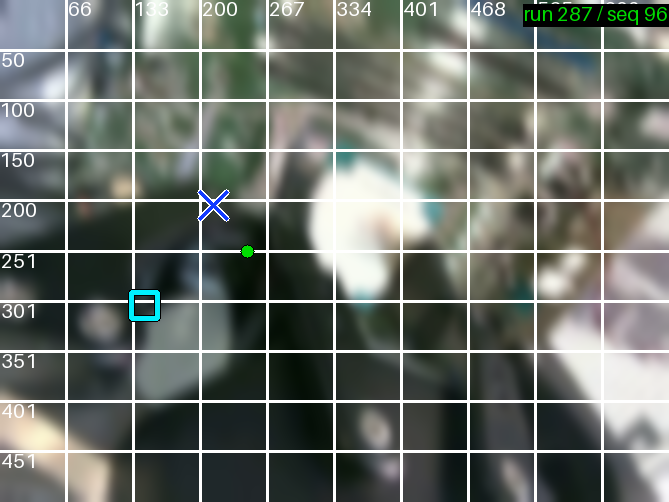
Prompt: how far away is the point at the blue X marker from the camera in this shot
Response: 10.6 cm

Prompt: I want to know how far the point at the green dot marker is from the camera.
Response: 11.1 cm

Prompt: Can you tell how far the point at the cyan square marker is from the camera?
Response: 9.2 cm

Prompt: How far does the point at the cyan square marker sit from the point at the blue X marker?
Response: 3.0 cm

